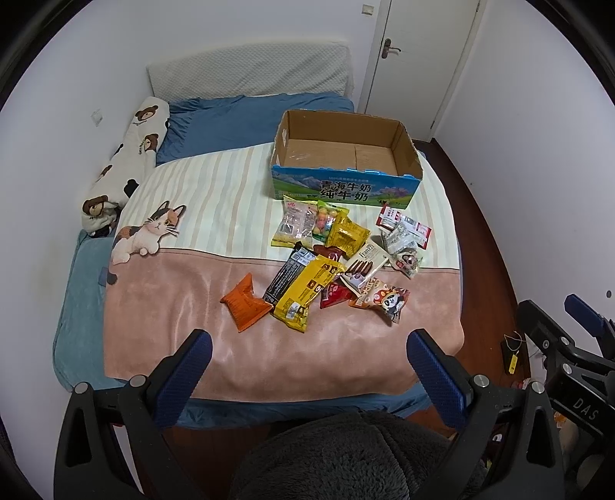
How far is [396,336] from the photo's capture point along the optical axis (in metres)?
0.454

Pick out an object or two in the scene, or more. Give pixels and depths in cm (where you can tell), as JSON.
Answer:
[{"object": "orange packet", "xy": [245, 302], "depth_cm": 44.4}, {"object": "white Franzzi box", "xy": [363, 267], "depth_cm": 47.8}, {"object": "empty cardboard milk box", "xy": [346, 157], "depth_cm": 59.7}, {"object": "bear-print bolster", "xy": [127, 157]}, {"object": "panda packet", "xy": [384, 302], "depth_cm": 45.5}, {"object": "long yellow bag", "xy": [307, 292], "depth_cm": 45.6}]

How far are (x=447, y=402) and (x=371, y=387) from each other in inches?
16.56

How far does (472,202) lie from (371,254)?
1.802m

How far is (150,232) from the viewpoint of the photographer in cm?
47.5

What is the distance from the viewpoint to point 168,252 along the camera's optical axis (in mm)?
464

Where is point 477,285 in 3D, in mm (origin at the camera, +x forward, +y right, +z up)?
(1363, 1130, -94)

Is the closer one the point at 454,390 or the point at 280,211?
the point at 454,390

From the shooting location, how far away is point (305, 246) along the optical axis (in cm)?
49.0

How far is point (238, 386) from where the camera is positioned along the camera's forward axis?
0.411m

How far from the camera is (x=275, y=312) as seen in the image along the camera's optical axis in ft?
1.475

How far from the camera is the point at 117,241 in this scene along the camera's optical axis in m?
0.465

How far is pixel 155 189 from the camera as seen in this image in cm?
52.0

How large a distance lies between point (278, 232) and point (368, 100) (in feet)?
5.740

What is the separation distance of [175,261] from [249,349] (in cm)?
25.0

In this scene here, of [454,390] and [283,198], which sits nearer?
[454,390]

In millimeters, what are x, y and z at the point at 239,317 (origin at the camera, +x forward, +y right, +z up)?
(437, -141, -88)
